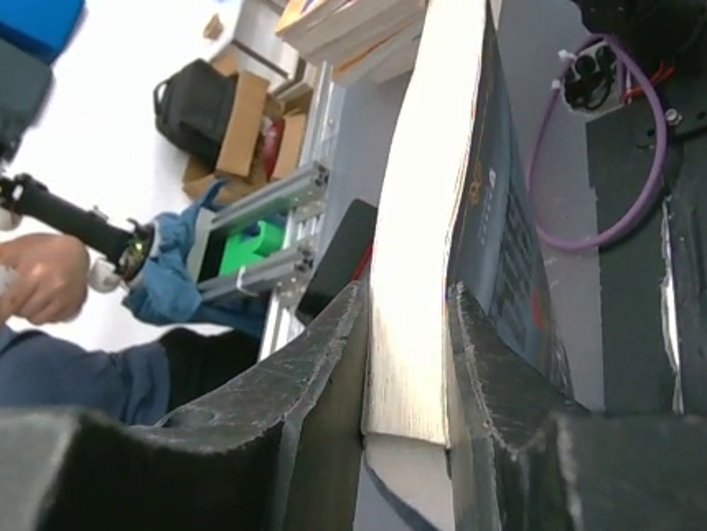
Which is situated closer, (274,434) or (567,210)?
(274,434)

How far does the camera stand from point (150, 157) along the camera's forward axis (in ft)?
8.051

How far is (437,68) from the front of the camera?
0.581ft

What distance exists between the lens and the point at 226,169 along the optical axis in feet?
7.635

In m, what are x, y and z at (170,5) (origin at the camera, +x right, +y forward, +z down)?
(-0.735, 2.638, -1.050)

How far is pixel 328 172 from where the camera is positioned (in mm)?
857

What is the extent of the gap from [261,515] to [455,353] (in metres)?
0.050

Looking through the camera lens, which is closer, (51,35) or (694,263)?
(694,263)

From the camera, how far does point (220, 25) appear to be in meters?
2.621

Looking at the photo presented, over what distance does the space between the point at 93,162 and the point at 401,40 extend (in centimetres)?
184.0

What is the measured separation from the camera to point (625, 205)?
18.85 inches

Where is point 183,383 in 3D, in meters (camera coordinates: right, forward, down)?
(-0.274, 1.115, 0.191)

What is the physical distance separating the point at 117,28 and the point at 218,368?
181.1 centimetres

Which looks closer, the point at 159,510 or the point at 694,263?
the point at 159,510

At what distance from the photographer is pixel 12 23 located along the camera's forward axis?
2.122 m

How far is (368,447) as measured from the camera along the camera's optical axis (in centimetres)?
13.5

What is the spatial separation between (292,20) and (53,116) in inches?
69.96

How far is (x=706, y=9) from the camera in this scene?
1.545ft

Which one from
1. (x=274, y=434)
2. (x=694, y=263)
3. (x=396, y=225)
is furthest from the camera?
(x=694, y=263)

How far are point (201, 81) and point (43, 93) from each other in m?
0.507

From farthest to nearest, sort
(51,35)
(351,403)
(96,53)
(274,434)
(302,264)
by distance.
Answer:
1. (96,53)
2. (51,35)
3. (302,264)
4. (351,403)
5. (274,434)

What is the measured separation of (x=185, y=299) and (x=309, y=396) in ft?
2.972

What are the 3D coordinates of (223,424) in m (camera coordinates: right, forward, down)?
(-0.014, 0.073, 0.017)
